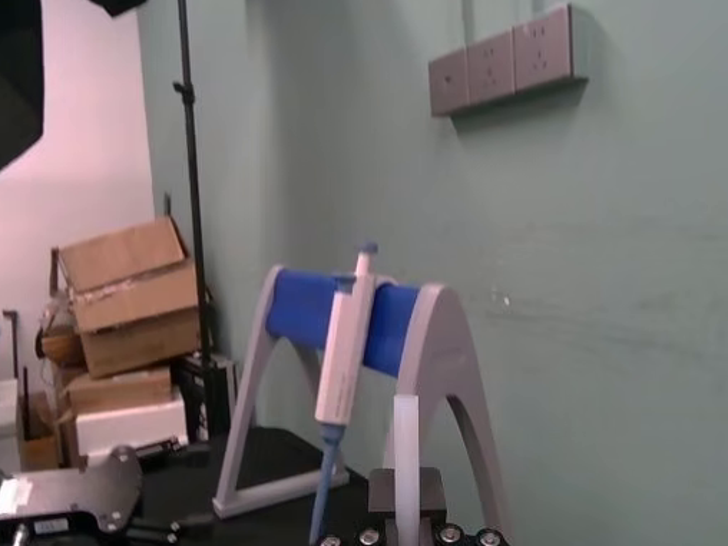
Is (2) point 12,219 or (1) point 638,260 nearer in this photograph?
(1) point 638,260

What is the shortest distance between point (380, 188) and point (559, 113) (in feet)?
1.341

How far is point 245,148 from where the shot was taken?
1.593 metres

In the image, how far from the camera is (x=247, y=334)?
1685mm

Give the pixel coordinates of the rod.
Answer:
(407, 495)

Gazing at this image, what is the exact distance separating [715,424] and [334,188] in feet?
2.718

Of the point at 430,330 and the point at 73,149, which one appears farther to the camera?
the point at 73,149

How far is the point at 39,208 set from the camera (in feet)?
7.571

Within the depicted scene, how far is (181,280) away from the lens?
1804mm

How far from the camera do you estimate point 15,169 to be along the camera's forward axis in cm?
225.6

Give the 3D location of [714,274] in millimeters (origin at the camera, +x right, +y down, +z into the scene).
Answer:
(371, 2, 588)

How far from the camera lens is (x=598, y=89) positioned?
68.6cm

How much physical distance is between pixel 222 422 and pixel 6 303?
1251 mm

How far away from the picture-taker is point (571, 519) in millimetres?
763

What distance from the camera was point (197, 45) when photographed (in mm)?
1850

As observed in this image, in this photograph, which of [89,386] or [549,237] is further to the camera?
[89,386]

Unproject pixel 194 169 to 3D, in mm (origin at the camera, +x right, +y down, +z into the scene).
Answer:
(-349, -212, 1166)

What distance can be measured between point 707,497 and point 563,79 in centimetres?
51.3
